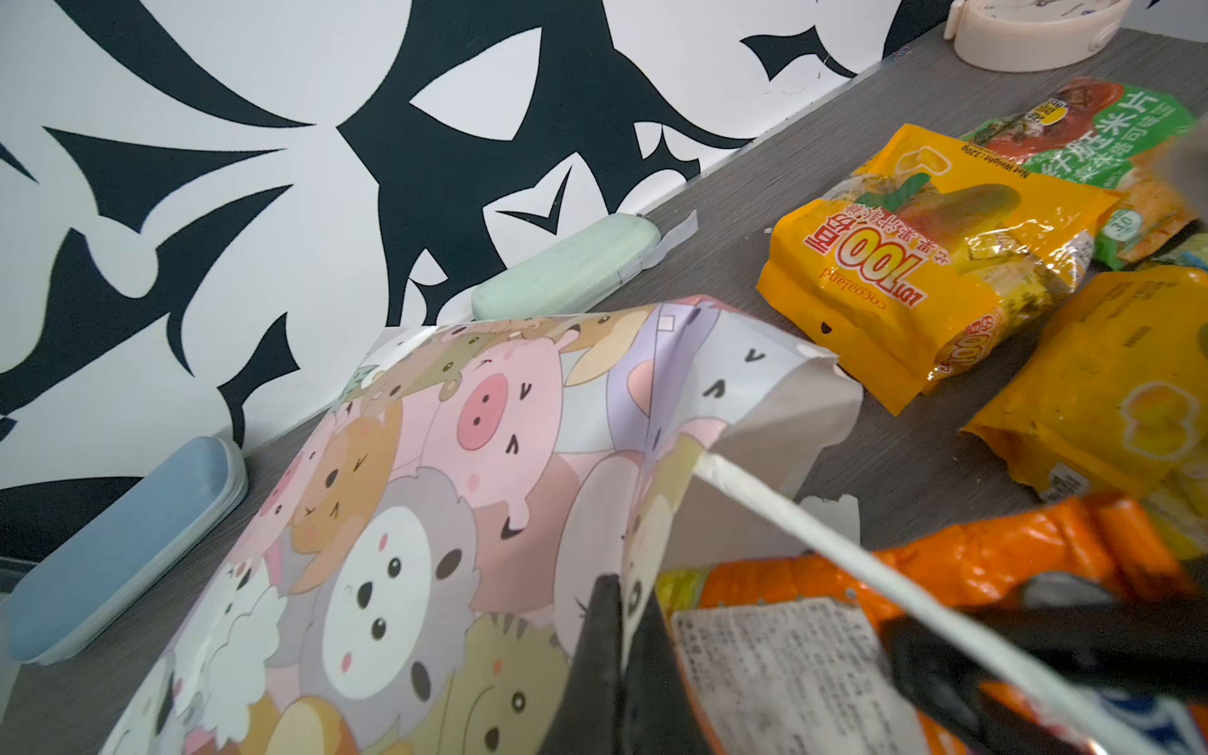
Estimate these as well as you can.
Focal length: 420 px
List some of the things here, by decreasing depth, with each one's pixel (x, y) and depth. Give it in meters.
- light green case: [574, 274], 0.362 m
- yellow snack bag: [937, 248], 0.248 m

